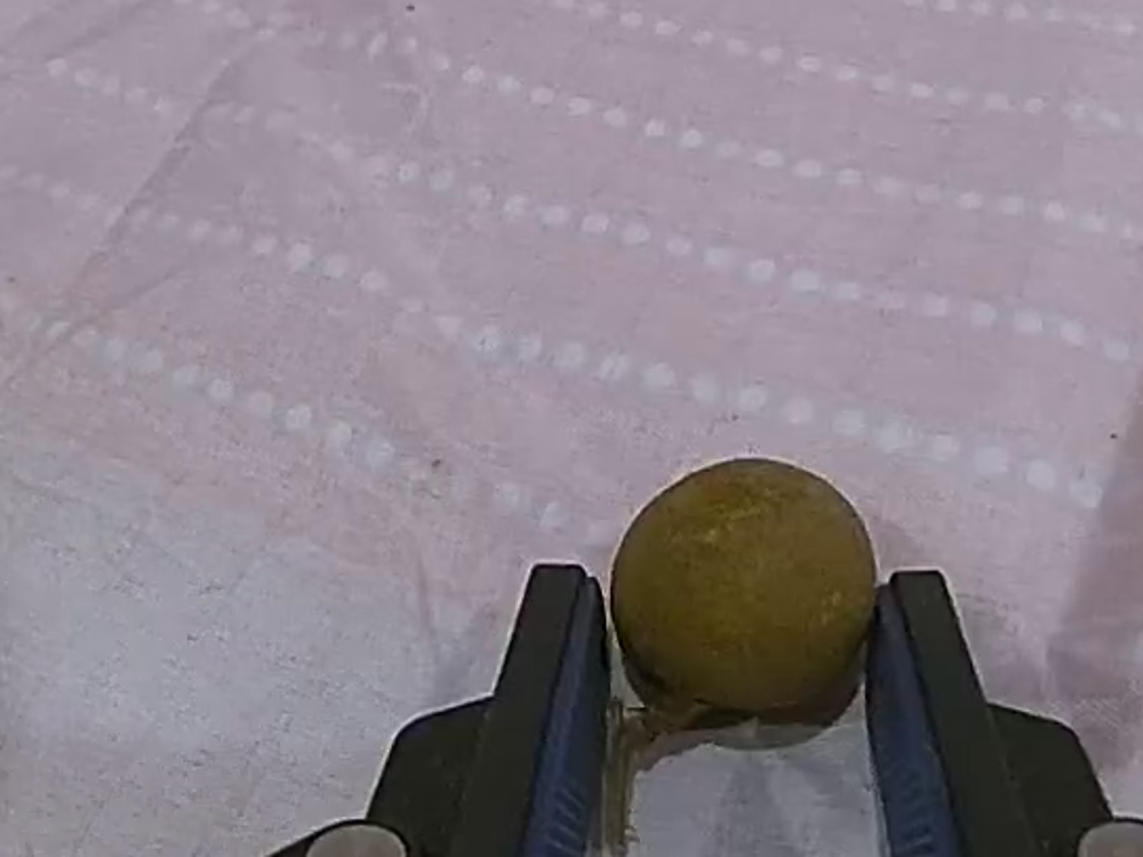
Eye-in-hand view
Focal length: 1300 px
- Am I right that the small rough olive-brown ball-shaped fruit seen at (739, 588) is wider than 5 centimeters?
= no
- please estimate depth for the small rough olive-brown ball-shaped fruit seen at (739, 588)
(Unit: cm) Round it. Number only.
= 11
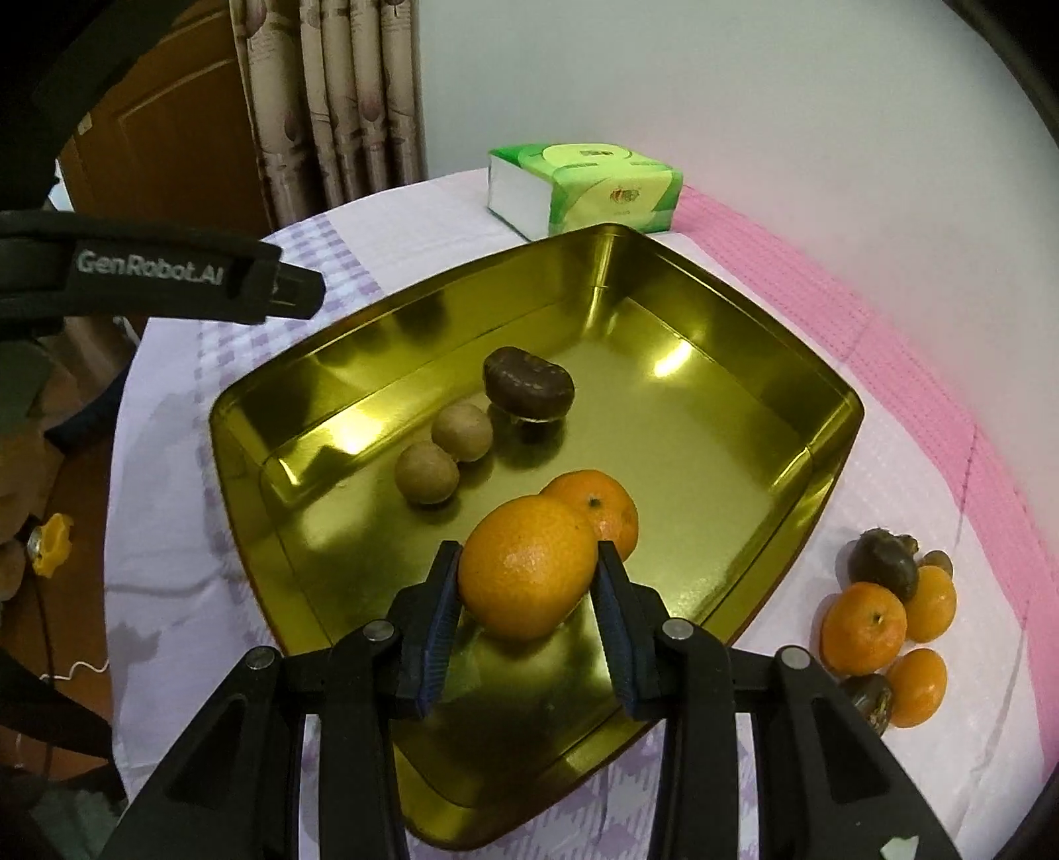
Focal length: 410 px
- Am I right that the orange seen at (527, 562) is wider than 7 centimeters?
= no
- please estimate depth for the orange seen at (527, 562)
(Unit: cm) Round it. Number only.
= 10
